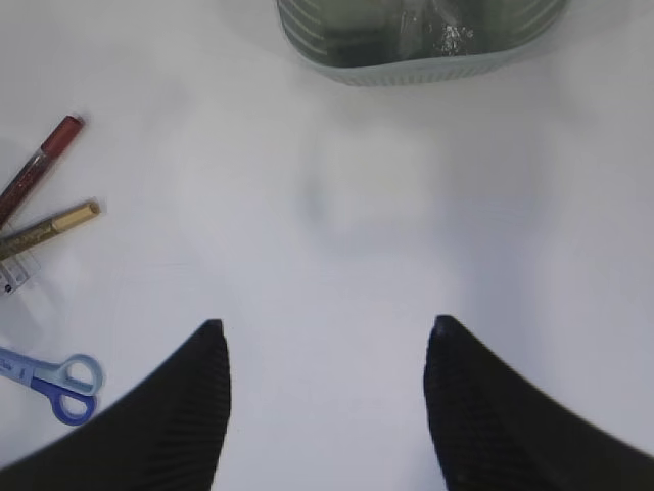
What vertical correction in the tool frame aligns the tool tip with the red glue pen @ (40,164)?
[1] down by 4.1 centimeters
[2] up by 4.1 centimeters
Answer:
1
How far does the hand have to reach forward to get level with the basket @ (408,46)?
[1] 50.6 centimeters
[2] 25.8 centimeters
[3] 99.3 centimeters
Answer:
2
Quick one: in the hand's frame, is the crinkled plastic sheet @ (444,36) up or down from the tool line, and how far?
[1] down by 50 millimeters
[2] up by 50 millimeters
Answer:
2
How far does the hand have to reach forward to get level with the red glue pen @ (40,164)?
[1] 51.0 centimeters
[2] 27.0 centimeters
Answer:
2
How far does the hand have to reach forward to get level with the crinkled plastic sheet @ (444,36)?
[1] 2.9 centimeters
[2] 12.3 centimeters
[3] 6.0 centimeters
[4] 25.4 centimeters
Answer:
4
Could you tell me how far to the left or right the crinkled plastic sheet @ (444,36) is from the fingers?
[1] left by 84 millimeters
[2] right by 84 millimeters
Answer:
2
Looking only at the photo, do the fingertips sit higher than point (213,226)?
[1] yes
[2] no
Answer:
2
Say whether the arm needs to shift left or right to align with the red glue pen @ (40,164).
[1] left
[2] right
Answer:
1
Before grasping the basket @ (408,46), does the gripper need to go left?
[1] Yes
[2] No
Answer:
2
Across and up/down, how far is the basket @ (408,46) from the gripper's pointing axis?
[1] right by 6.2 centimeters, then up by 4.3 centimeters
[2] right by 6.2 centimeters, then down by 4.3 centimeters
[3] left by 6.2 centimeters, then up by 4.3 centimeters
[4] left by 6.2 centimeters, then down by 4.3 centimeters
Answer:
1
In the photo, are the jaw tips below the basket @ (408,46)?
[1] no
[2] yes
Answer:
2
